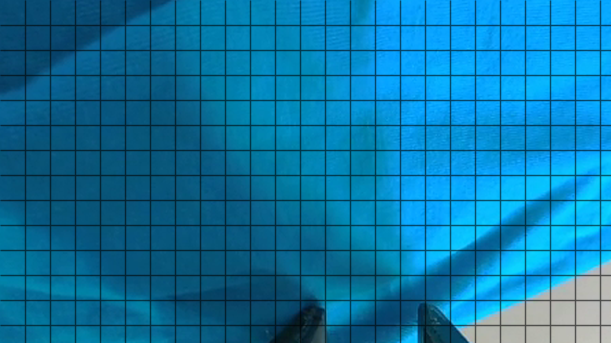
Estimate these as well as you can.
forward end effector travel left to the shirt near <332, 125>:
1.3 centimeters
